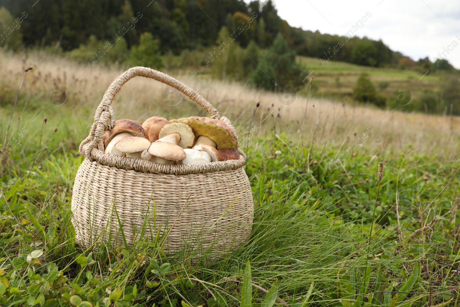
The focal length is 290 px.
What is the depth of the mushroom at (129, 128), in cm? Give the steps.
Edge pixels: (103, 142), (147, 133)
Actual span ~ 24.1 cm
Span in pixels = sqrt((147 - 103)**2 + (142 - 133)**2) = 45 px
Depth = focal length * actual span / span in pixels = 290 * 24.1 / 45 = 155.3 cm
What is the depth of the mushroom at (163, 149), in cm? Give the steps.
Edge pixels: (141, 156), (180, 137)
Actual span ~ 19.8 cm
Span in pixels = sqrt((180 - 141)**2 + (156 - 137)**2) = 43 px
Depth = focal length * actual span / span in pixels = 290 * 19.8 / 43 = 133.5 cm
